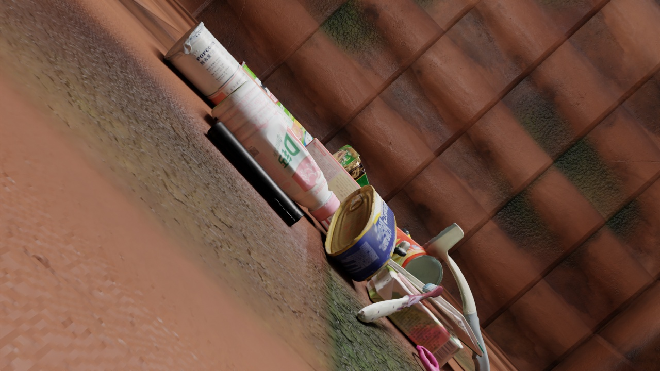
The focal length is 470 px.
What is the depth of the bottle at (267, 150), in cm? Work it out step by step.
Opposite edges: (229, 94), (336, 209)
Actual size across the view ≈ 19.9 cm
Size in the image = √((336 - 229)² + (209 - 94)²) = 157 px
Depth = focal length · actual size / size in the image = 470 · 19.9 / 157 = 59.6 cm
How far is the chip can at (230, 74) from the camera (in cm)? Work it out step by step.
Opposite edges: (188, 30), (306, 145)
Actual size across the view ≈ 23.7 cm
Size in the image = √((306 - 188)² + (145 - 30)²) = 165 px
Depth = focal length · actual size / size in the image = 470 · 23.7 / 165 = 67.5 cm
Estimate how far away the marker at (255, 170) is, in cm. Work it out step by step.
Opposite edges: (211, 126), (298, 221)
Actual size across the view ≈ 13.4 cm
Size in the image = √((298 - 211)² + (221 - 126)²) = 129 px
Depth = focal length · actual size / size in the image = 470 · 13.4 / 129 = 48.8 cm
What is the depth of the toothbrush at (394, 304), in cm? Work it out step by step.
Opposite edges: (358, 319), (441, 286)
Actual size across the view ≈ 9.4 cm
Size in the image = √((441 - 358)² + (319 - 286)²) = 89 px
Depth = focal length · actual size / size in the image = 470 · 9.4 / 89 = 49.6 cm
